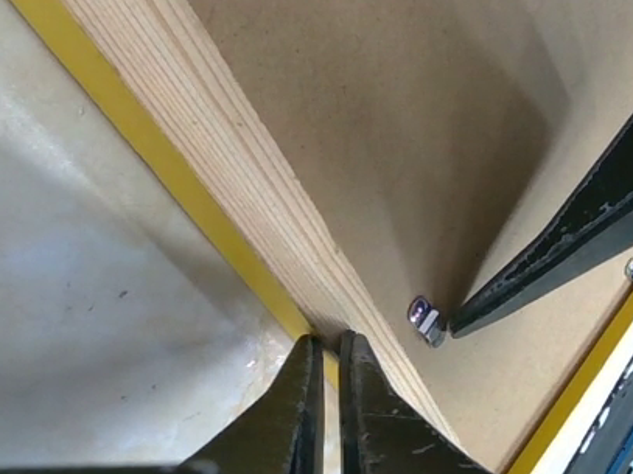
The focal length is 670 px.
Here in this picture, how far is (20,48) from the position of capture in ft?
0.335

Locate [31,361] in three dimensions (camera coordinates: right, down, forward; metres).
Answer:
(-0.051, 0.022, 0.120)

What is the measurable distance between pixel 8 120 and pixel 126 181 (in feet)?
0.075

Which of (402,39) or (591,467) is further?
(591,467)

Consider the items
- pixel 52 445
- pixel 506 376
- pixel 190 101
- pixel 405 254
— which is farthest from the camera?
pixel 506 376

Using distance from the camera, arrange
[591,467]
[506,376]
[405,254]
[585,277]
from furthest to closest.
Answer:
[591,467] > [585,277] > [506,376] > [405,254]

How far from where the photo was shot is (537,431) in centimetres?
26.6

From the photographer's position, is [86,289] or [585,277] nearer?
[86,289]

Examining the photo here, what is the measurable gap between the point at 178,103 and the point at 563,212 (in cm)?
10.1

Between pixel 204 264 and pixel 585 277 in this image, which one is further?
pixel 585 277

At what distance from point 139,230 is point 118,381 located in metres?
0.032

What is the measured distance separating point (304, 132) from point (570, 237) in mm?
74

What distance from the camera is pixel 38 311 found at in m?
0.118

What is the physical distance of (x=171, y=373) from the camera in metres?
0.143

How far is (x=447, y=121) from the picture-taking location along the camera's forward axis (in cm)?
16.2

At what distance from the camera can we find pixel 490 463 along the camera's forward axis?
248 millimetres

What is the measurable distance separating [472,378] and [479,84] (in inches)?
3.83

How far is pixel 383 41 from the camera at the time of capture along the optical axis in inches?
5.48

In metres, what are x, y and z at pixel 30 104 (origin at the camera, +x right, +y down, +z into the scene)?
(-0.044, -0.020, 0.106)

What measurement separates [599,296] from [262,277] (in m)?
0.183

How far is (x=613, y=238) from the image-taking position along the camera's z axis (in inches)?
6.71

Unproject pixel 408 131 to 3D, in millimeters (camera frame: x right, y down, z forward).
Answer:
(21, -24, 153)

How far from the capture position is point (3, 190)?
0.351 feet
